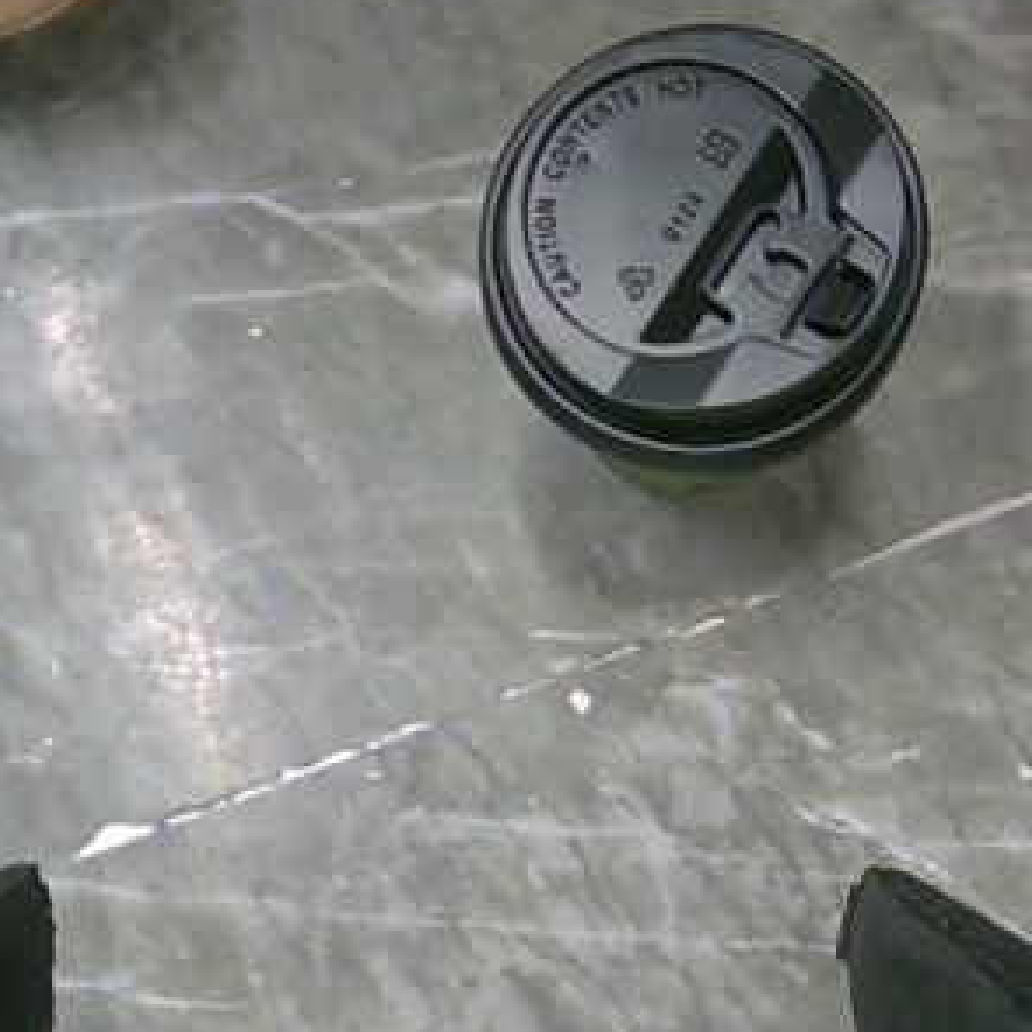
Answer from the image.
The width of the black lid at [701, 229] is 87 millimetres.
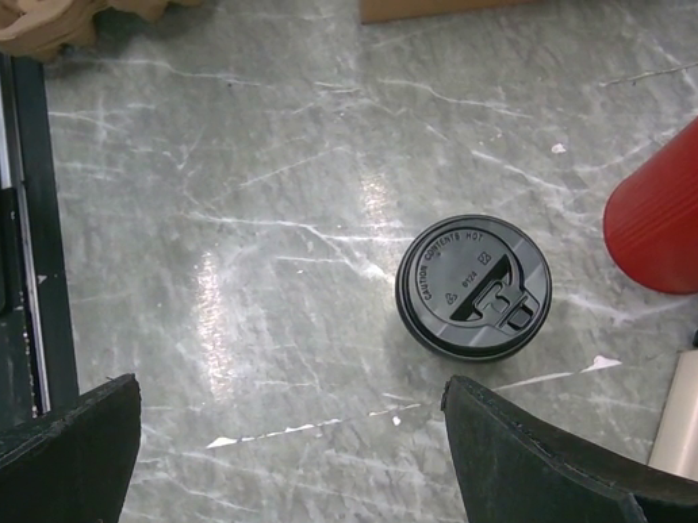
The width of the lid at [474, 277] is 86 millimetres.
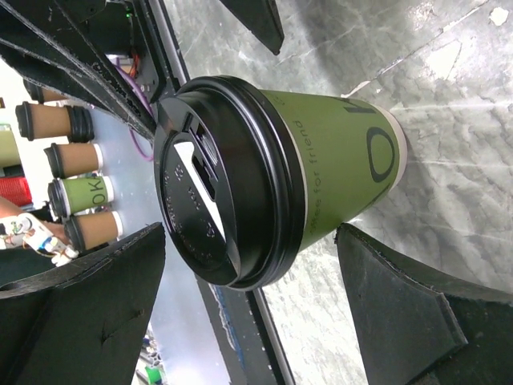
The width of the cup at [278, 168] is 104 millimetres.
